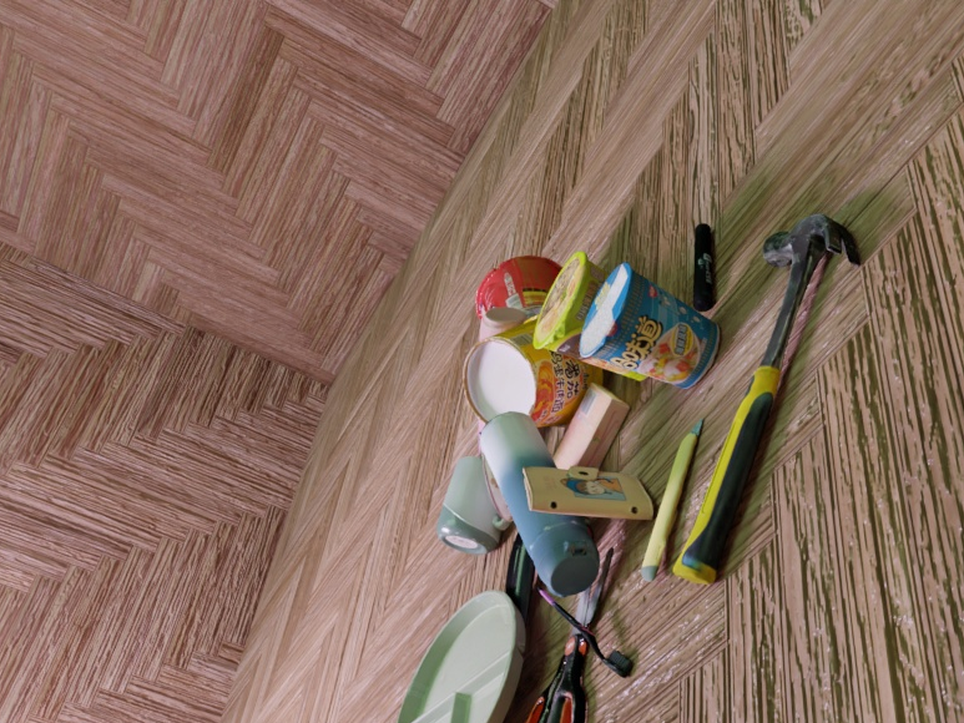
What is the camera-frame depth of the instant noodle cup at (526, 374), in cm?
131.3
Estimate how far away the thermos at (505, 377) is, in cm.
145.1
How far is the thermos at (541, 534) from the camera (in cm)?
113.6
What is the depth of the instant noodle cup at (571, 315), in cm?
120.8
